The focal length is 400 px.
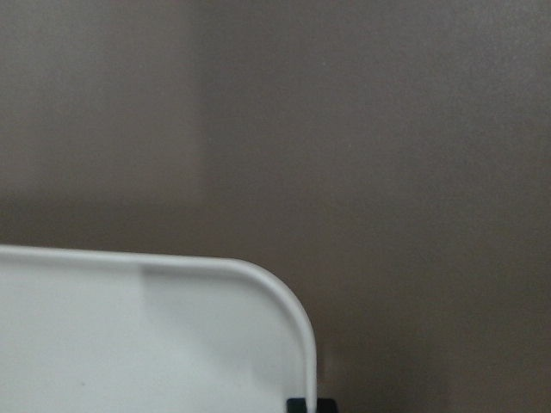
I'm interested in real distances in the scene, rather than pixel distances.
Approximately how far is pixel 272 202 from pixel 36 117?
160 millimetres

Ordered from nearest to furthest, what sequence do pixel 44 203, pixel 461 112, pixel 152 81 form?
1. pixel 461 112
2. pixel 152 81
3. pixel 44 203

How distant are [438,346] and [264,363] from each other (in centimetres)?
7.7

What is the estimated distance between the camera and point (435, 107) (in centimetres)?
17.7

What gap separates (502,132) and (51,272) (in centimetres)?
22.1

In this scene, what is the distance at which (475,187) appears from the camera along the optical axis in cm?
17.2

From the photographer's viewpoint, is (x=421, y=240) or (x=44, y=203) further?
(x=44, y=203)

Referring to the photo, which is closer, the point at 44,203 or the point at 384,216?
the point at 384,216

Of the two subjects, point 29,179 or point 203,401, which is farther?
point 29,179

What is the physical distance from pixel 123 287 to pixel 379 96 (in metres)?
0.152

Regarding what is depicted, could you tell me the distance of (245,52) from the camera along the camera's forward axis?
0.666 ft

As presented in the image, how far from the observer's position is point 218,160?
20.7 centimetres

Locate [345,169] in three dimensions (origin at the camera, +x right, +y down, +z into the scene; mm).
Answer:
(33, -17, 188)

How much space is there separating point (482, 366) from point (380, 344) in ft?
0.139

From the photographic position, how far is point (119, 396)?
0.627 ft

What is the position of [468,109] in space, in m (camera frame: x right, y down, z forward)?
(0.083, -0.042, 0.173)

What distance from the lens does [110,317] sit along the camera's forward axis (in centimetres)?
19.4

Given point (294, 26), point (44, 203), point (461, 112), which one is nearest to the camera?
point (461, 112)

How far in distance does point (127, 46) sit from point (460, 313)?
0.219m

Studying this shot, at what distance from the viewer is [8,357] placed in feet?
0.666

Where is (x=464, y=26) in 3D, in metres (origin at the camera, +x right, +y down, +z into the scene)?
(0.082, -0.078, 0.174)

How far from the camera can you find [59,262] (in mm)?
199

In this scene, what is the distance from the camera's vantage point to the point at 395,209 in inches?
7.12
